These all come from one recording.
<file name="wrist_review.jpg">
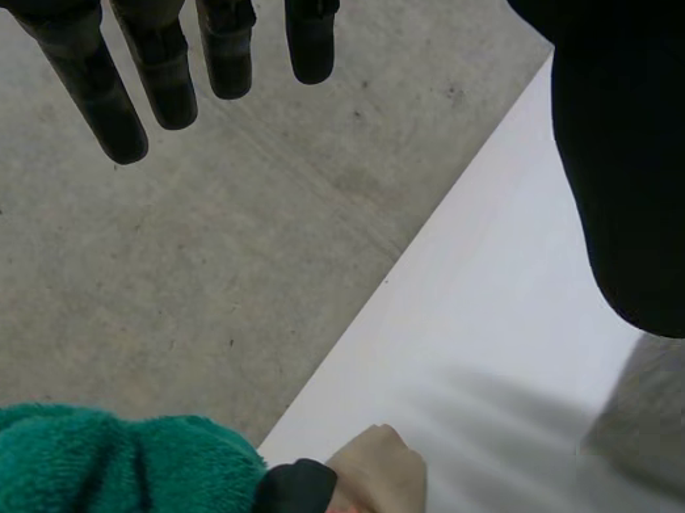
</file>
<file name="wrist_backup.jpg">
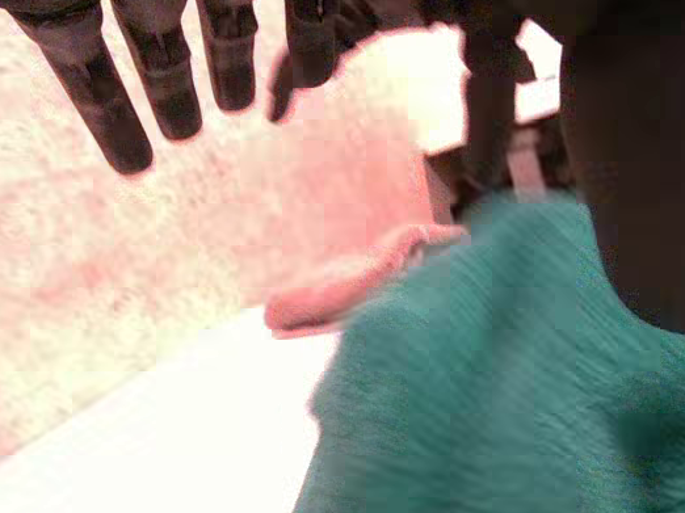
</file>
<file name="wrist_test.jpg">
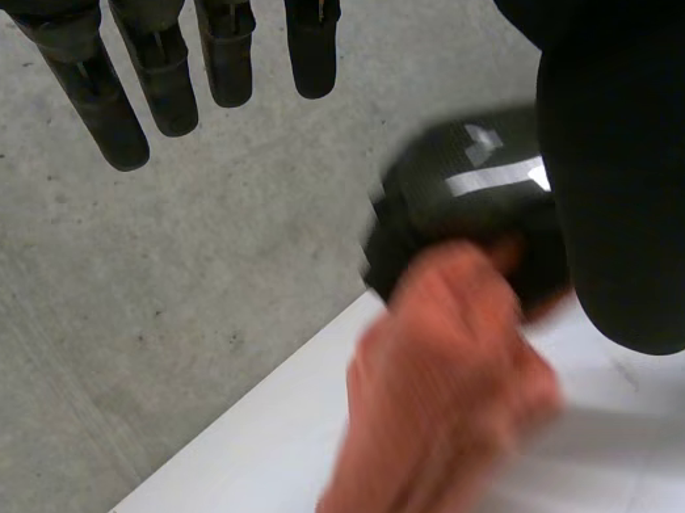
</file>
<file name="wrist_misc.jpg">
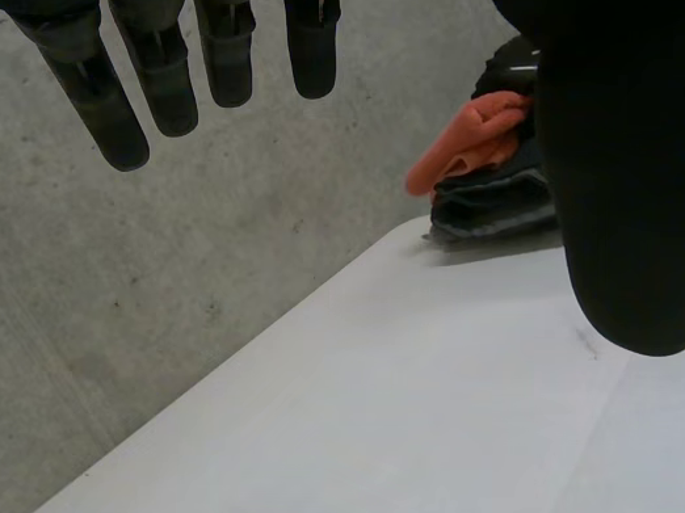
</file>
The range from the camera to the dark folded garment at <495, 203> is 58.3 centimetres.
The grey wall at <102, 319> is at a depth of 64.5 centimetres.
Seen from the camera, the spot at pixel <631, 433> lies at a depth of 29.5 centimetres.
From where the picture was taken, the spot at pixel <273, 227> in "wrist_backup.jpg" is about 102.8 centimetres away.
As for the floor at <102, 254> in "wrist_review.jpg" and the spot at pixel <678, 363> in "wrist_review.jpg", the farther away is the floor at <102, 254> in "wrist_review.jpg".
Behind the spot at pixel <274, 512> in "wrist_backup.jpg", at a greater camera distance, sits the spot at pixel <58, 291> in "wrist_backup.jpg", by 36.6 centimetres.
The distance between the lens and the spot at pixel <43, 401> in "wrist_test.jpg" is 57.8 centimetres.
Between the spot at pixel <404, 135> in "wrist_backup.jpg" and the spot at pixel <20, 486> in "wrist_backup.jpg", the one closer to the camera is the spot at pixel <20, 486> in "wrist_backup.jpg".
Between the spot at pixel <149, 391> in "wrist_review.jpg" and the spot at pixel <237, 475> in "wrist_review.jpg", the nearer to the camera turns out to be the spot at pixel <237, 475> in "wrist_review.jpg".
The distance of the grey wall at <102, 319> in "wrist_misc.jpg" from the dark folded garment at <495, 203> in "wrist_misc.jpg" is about 50.1 centimetres.
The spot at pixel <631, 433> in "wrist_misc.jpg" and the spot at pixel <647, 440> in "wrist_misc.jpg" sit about 0.9 centimetres from each other.
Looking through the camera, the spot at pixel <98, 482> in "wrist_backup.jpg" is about 40.8 centimetres away.
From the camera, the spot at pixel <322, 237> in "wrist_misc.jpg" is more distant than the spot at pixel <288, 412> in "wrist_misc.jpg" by 39.7 centimetres.
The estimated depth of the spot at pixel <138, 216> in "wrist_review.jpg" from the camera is 55.7 centimetres.
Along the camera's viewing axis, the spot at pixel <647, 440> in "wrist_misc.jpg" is 28.6 centimetres out.
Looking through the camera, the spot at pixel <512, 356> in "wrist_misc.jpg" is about 41.8 centimetres away.
